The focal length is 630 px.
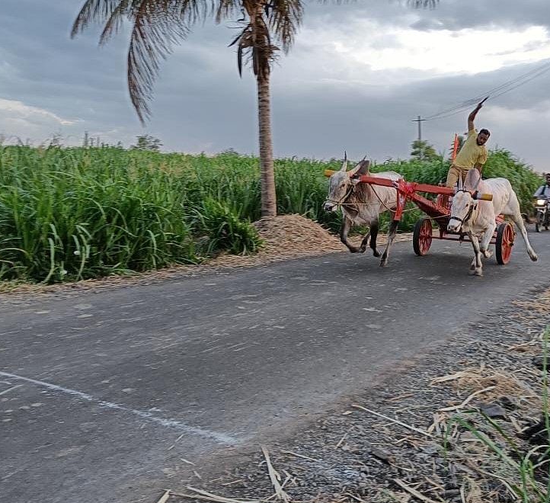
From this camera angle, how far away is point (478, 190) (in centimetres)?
902

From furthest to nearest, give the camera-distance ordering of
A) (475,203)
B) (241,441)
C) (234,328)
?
(475,203) > (234,328) > (241,441)

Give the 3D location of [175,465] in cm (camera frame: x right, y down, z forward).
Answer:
(-51, 110, 327)

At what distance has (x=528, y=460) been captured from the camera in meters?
3.10

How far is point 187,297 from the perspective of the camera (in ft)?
23.5

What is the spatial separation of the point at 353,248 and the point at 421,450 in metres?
6.59

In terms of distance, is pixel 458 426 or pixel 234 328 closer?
pixel 458 426

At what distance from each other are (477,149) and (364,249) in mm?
2413

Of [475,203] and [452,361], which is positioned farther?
[475,203]

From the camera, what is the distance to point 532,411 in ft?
13.2

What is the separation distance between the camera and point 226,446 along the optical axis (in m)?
3.50

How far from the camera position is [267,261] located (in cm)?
1005

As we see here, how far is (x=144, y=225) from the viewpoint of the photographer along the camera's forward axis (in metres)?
9.26

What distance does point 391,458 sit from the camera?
3.36 m

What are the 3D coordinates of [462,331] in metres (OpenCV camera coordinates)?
(1.79, 0.76, 6.03)

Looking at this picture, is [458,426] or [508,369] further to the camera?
[508,369]

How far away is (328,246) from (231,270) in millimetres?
3269

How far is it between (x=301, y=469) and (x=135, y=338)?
262 cm

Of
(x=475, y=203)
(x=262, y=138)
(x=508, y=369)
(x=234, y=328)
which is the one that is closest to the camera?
(x=508, y=369)

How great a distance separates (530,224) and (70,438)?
20.4 metres

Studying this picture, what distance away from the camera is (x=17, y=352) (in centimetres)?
503

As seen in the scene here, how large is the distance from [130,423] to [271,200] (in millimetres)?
8925

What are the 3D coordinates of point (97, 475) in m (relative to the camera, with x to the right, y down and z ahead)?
(-0.88, 1.11, 3.15)
